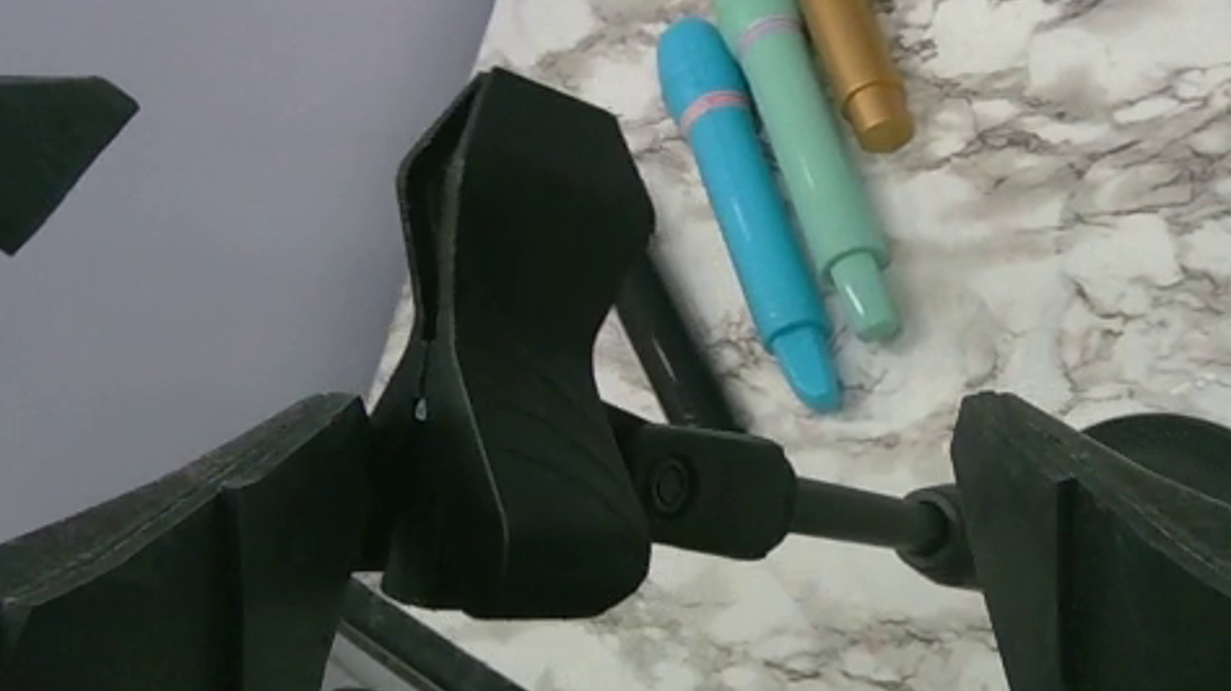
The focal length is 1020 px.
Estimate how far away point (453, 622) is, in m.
0.598
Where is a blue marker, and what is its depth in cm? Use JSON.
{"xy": [705, 87], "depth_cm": 51.9}
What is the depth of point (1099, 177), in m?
0.397
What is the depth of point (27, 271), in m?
0.632
